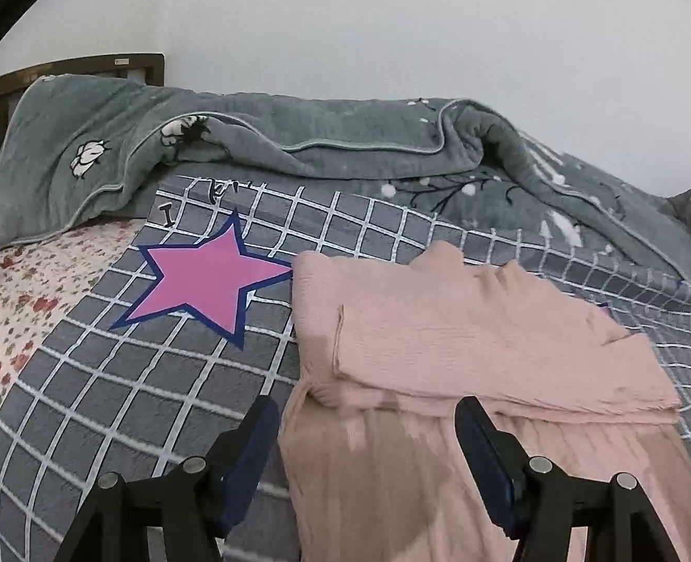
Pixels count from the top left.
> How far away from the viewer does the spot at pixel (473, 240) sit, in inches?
15.1 inches, roughly.
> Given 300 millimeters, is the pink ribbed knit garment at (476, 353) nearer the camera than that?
yep
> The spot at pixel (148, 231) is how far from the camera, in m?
Maybe 0.316 meters.
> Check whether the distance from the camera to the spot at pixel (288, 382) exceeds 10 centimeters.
yep
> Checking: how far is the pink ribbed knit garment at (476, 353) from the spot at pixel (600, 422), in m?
Roughly 0.126 meters in a straight line.
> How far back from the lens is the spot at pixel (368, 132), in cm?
42.0 centimeters, roughly.
